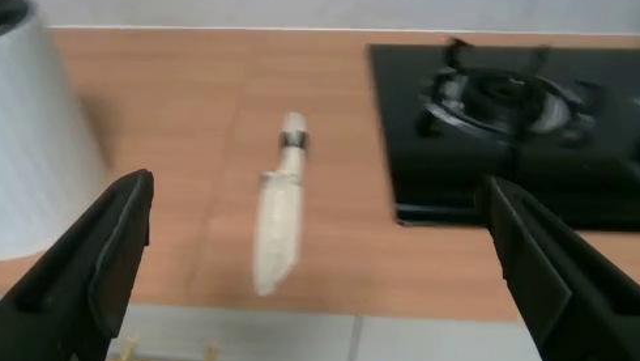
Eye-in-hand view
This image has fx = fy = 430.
Q: So how far away from us is the spot at pixel <542, 37> in this picture, in inches? Reply in plain English.
A: 32.5 inches, roughly.
Q: Along the viewing direction, how far away is the spot at pixel <191, 126>, in inches? Reply in plain English.
A: Maybe 22.5 inches.
Q: Is it the case that the spot at pixel <554, 34> is closer to the camera than the spot at pixel <94, 97>?
A: no
Q: Please report the distance between the lens and the spot at pixel <482, 8>. Use inches. Reply in plain English.
A: 31.8 inches.
Q: Tell me the distance from the viewpoint to the spot at pixel <630, 56>. Use inches. Reply in plain English.
A: About 30.1 inches.
Q: Calculate the distance from the spot at pixel <191, 126> to the spot at pixel <482, 8>. Use inches. Reply in plain English.
A: 22.7 inches or so.
